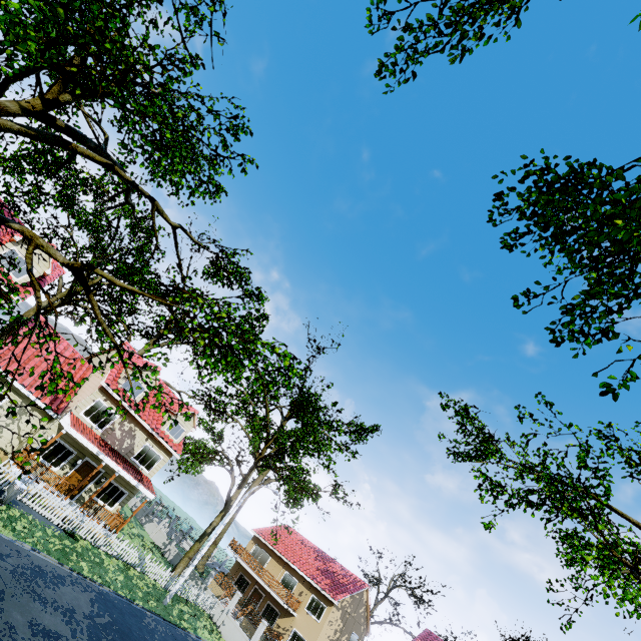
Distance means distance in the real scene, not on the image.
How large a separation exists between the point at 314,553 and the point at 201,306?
1715 inches

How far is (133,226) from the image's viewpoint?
13.7 m

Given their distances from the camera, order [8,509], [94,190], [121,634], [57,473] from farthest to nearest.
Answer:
[94,190] → [57,473] → [8,509] → [121,634]

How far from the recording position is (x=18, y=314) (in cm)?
716

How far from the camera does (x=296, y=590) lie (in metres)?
33.3

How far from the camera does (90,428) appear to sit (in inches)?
834

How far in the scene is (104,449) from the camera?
2070 centimetres

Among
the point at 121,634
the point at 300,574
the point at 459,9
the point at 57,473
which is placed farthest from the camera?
the point at 300,574

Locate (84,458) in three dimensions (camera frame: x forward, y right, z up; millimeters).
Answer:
(21062, -15501, -9050)

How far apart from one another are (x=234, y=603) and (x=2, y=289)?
2733cm

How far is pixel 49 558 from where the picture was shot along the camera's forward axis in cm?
1410

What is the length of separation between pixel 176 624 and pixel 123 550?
17.5ft

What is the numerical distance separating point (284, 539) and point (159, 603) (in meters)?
23.9

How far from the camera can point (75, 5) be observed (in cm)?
390

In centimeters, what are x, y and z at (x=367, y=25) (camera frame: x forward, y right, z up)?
(1164, 169, 1071)

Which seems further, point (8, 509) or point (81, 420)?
point (81, 420)

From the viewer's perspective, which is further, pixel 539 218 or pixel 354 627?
pixel 354 627

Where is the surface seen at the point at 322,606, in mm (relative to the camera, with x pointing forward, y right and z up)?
(31469, 148, -28076)

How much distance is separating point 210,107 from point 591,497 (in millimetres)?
25429

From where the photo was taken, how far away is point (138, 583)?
19.0m

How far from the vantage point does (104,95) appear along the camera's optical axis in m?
5.82

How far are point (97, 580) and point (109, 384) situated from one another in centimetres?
1066
